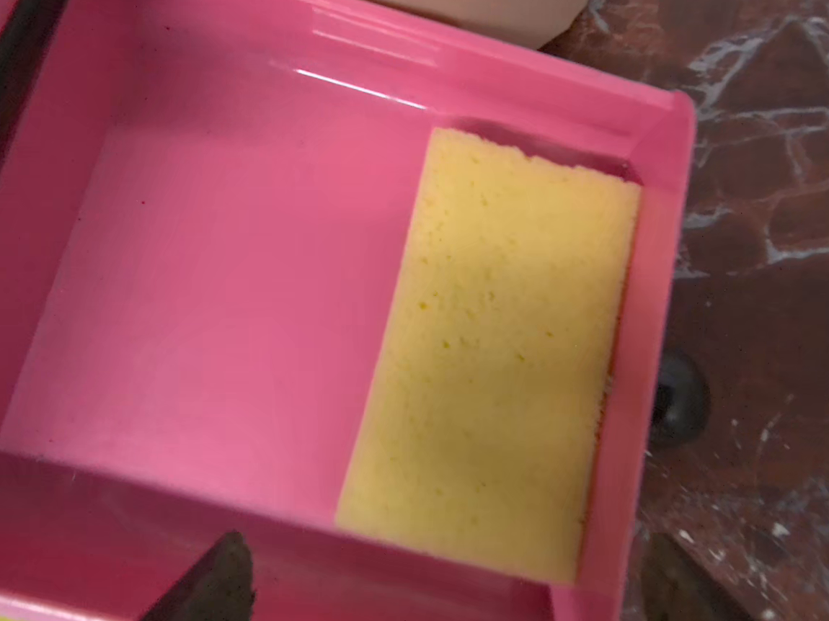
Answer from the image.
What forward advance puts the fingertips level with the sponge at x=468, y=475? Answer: 4.0 cm
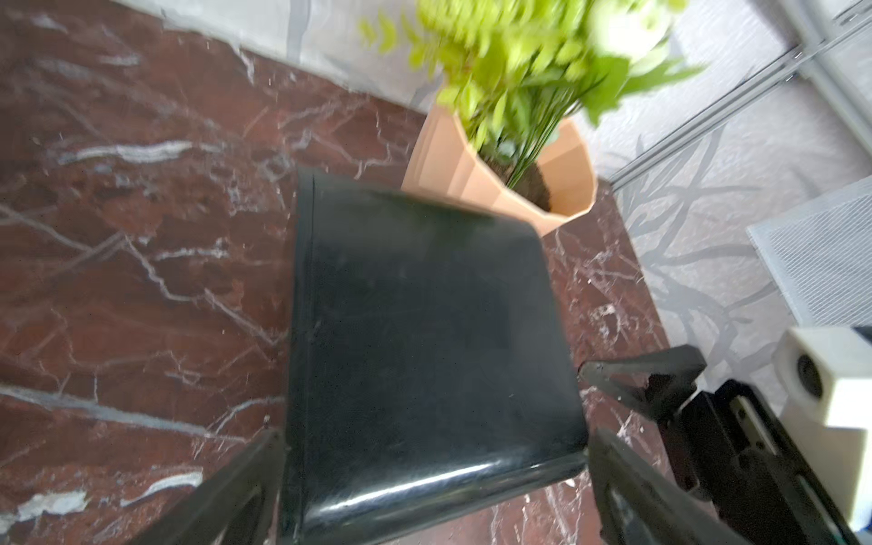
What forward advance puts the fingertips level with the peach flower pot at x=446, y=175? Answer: 23.9 cm
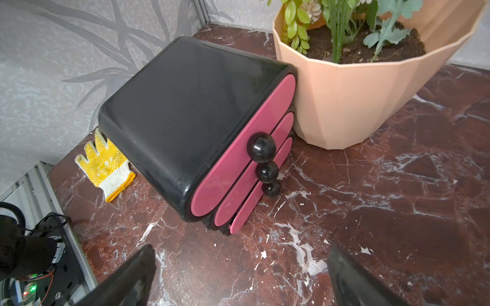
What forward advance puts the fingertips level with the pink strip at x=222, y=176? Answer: 8.0 cm
